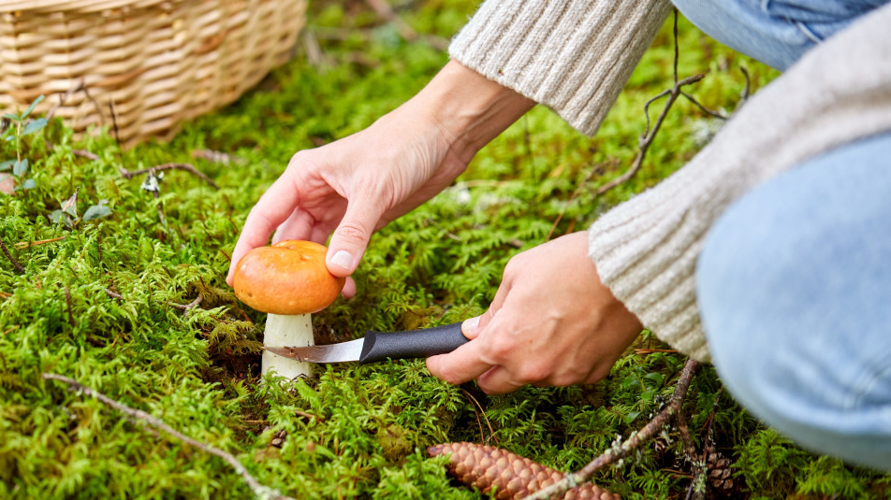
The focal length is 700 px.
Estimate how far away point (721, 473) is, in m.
1.831
